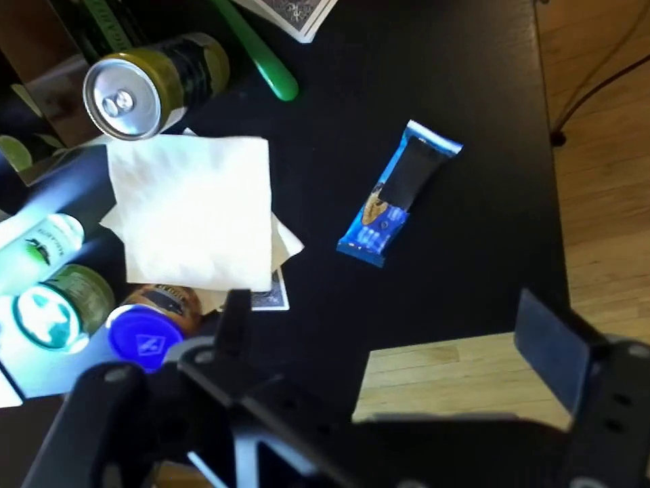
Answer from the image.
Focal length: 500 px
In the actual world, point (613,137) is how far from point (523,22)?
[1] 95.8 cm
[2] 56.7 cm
[1] 95.8 cm
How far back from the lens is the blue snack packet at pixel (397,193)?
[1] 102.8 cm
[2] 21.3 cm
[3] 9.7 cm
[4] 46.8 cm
[4] 46.8 cm
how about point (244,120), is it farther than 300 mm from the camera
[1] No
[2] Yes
[2] Yes
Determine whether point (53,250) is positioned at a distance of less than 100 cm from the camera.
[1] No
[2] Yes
[2] Yes
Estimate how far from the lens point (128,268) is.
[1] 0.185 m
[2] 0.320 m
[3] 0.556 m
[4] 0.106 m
[3] 0.556 m
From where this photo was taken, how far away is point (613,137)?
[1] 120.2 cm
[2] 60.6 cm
[1] 120.2 cm
